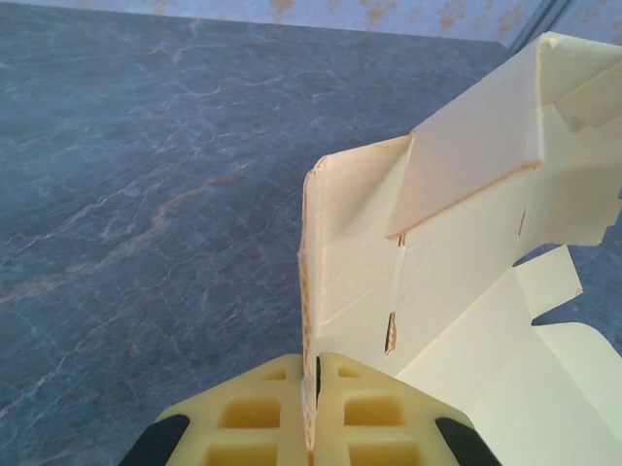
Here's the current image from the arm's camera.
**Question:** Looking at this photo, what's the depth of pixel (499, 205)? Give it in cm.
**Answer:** 19.9 centimetres

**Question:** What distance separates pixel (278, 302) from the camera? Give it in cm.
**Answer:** 22.9 centimetres

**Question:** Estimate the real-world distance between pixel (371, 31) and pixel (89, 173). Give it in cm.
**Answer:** 45.2 centimetres

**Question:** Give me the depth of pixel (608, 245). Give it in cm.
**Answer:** 36.6 centimetres

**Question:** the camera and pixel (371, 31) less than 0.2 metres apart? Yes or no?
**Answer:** no

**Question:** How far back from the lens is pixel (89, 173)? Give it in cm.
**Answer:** 25.0 centimetres

